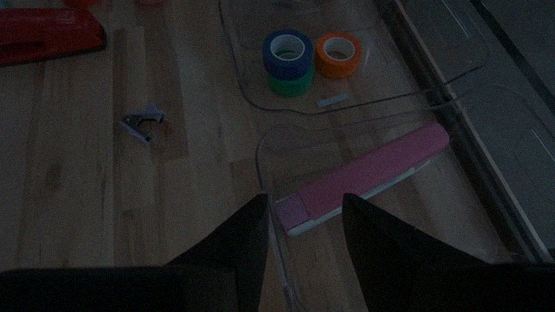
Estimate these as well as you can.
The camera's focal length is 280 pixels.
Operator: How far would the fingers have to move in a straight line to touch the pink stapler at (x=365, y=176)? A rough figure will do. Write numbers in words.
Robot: sixteen centimetres
